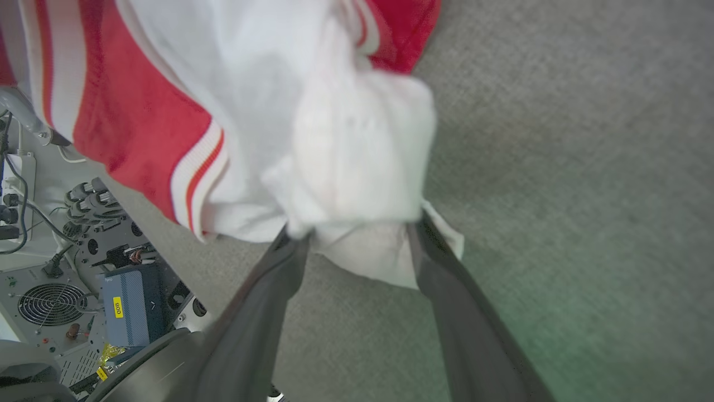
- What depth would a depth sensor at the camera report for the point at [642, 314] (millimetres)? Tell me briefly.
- The point at [642, 314] sits 77 millimeters from the camera.
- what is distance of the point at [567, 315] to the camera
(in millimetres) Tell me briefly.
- Along the camera's viewing axis, the point at [567, 315] is 83 millimeters out.
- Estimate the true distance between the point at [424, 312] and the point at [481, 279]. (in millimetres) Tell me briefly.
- The 3D distance between the point at [424, 312] and the point at [481, 279] comes to 24 millimeters.
